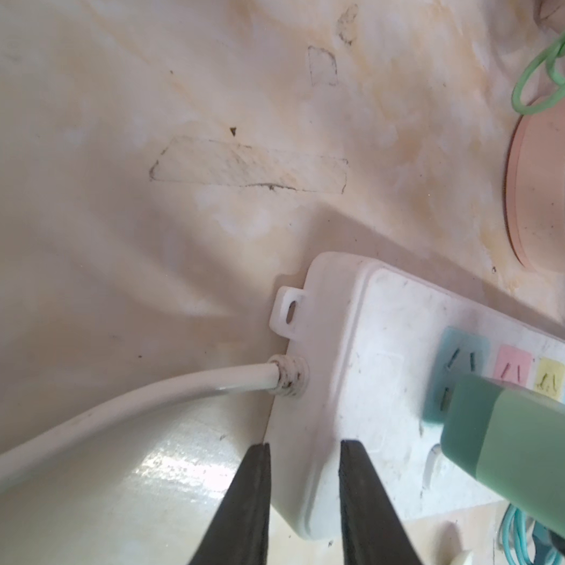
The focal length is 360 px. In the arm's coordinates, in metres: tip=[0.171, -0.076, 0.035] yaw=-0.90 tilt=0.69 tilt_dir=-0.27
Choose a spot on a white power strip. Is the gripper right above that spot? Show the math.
White power strip: pixel (367, 321)
Where the gripper would land: (247, 416)
Offset right in the picture ≈ 0.023 m
Offset up in the picture ≈ 0.033 m
Picture right, in the arm's axes = (cos(yaw), sin(yaw)) = (cos(-0.90), sin(-0.90)) = (0.622, -0.783)
Picture up, in the arm's axes = (-sin(yaw), cos(yaw)) = (0.783, 0.622)
Move = offset right × picture right + offset up × picture up = 0.023 × (0.622, -0.783) + 0.033 × (0.783, 0.622) = (0.040, 0.003) m
Target = tip + move = (0.171, -0.076) + (0.040, 0.003) = (0.211, -0.073) m
Distance to move = √(0.040² + 0.003²) = 0.040 m
Lined up (within 0.02 m)? 0.040 ≥ 0.02, so no
